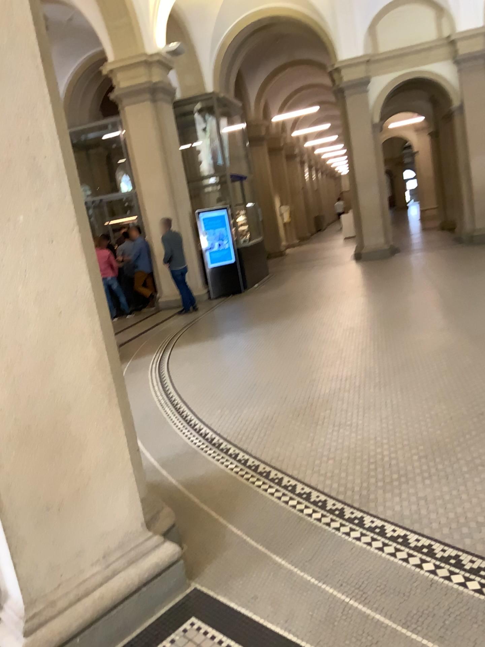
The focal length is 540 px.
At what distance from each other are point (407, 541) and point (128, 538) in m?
1.17

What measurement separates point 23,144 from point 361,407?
2.88 m

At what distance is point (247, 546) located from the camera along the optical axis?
2.47m

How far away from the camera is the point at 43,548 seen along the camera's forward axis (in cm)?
192

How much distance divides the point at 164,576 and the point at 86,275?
127cm

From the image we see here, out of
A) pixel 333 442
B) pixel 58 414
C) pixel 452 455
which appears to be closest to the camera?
pixel 58 414

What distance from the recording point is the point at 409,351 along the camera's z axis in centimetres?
491

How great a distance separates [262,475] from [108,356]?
4.57ft

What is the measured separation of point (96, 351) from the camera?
209 centimetres

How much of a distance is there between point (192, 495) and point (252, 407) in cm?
133

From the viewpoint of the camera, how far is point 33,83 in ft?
6.23

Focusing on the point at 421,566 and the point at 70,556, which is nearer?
the point at 70,556

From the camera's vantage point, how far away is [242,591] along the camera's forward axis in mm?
2176

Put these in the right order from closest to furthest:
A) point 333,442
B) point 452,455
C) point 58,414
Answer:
point 58,414 → point 452,455 → point 333,442

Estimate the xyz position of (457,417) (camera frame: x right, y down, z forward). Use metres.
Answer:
(1.37, 0.61, 3.45)

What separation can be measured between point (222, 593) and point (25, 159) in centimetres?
182

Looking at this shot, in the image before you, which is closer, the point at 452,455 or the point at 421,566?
the point at 421,566

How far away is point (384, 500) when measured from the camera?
8.68 feet

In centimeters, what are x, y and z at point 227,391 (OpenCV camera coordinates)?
(-14, 62, 475)

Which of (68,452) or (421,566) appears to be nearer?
(68,452)

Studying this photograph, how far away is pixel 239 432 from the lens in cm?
383

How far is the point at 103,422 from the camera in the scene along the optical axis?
6.90ft

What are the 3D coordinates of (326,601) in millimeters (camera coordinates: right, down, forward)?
(312, 1060, 2043)
